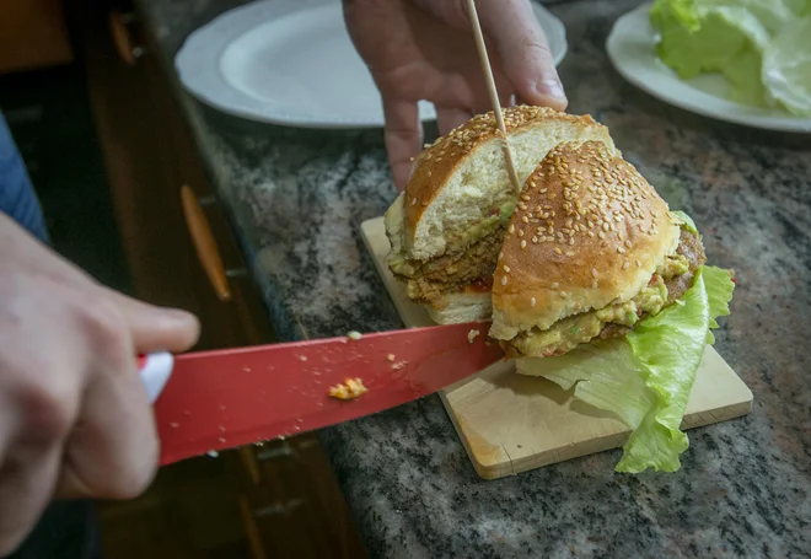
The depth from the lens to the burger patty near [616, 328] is 20.6in.
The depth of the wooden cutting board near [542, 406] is 20.9in.
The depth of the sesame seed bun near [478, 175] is 21.7in.
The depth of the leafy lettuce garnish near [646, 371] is 19.9in.
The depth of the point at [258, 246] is 25.0in.
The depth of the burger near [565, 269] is 19.8in.
